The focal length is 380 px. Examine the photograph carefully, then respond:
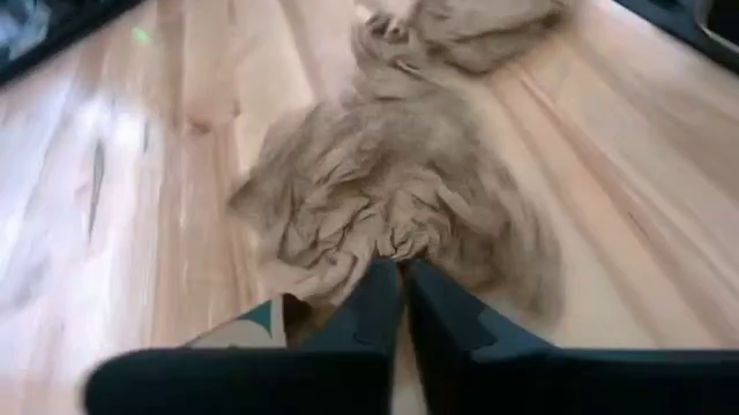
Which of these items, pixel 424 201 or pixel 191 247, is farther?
pixel 191 247

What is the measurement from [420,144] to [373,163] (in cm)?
1.9

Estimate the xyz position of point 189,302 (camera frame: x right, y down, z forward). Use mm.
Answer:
(-79, 40, 162)

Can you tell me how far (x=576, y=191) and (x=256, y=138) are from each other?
15.7 cm

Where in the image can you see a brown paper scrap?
(397,250)

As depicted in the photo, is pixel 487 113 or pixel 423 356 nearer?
pixel 423 356

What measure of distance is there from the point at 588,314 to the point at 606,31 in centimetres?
12.0

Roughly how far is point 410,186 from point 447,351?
76 millimetres

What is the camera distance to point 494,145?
145mm

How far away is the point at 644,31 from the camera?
14.7 centimetres

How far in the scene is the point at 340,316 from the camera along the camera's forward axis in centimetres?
6.9

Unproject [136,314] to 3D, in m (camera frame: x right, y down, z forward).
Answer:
(-0.108, 0.047, 0.170)

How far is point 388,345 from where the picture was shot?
59mm

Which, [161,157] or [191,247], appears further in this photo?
[161,157]

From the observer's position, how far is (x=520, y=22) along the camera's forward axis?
161 mm

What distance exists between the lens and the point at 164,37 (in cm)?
33.6

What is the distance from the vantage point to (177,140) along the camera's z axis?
235mm

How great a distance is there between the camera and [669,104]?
0.418 feet
